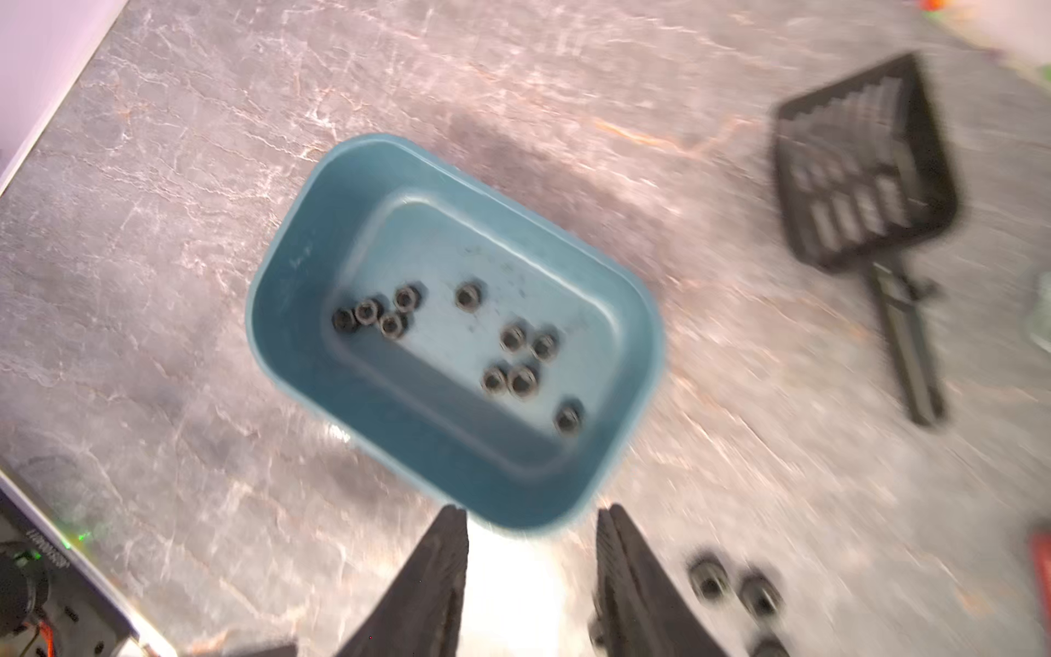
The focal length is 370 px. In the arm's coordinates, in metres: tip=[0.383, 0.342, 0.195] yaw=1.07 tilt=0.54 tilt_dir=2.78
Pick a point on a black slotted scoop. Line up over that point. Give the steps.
Black slotted scoop: at (864, 171)
Going straight down, the gripper lands at: (546, 413)
Gap right in the image ≈ 0.201 m
Gap up in the image ≈ 0.151 m
Image right, in the arm's axes = (cos(yaw), sin(yaw)) = (cos(1.07), sin(1.07)) = (0.480, 0.877)
Image up, in the arm's axes = (-sin(yaw), cos(yaw)) = (-0.877, 0.480)
Move = gap right * image right + gap up * image up = 0.201 * (0.480, 0.877) + 0.151 * (-0.877, 0.480) = (-0.036, 0.249) m
Target = tip + move = (0.383, 0.342) + (-0.036, 0.249) = (0.347, 0.591) m
Distance to move = sqrt((-0.036)^2 + 0.249^2) = 0.252 m
Lined up before the move (within 0.02 m)? 0.252 >= 0.02, so no
